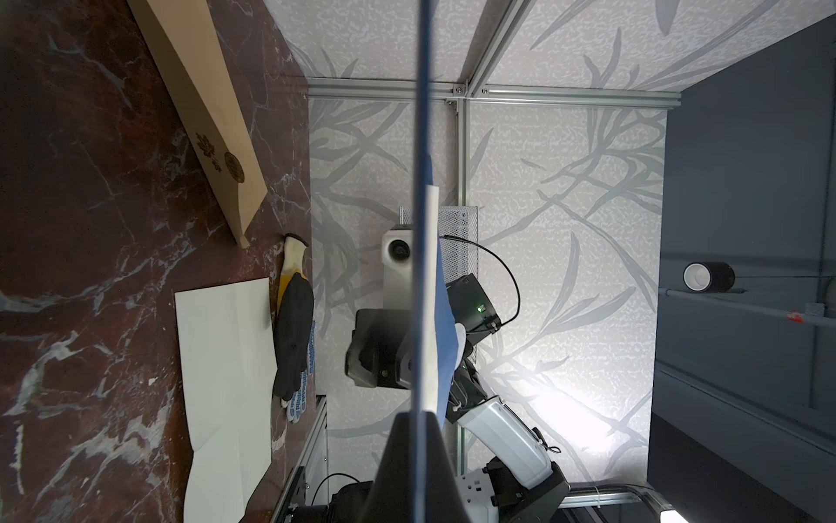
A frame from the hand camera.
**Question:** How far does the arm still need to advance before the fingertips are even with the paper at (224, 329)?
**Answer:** 0.186 m

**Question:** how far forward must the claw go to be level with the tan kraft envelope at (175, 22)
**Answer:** 0.241 m

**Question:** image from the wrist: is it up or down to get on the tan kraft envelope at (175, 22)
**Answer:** up

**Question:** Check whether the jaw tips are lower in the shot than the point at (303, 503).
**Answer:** no

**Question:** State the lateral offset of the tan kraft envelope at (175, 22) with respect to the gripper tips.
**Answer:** left by 0.201 m

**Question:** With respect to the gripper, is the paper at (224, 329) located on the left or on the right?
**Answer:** left

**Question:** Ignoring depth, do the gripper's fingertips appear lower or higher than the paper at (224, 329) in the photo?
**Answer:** lower

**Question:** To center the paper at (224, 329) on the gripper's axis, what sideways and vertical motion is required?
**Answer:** left by 0.204 m / down by 0.115 m

